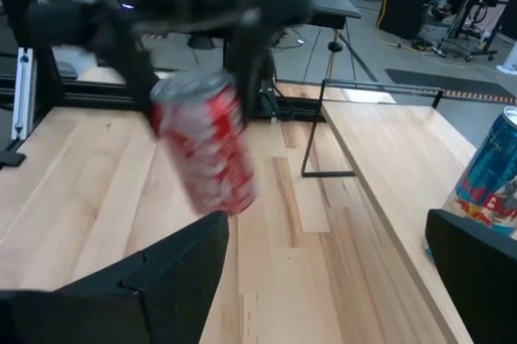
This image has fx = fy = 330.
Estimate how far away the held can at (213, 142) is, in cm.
24.1
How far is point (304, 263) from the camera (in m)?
0.430
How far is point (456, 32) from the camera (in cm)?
435.7
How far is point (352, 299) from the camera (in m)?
0.400
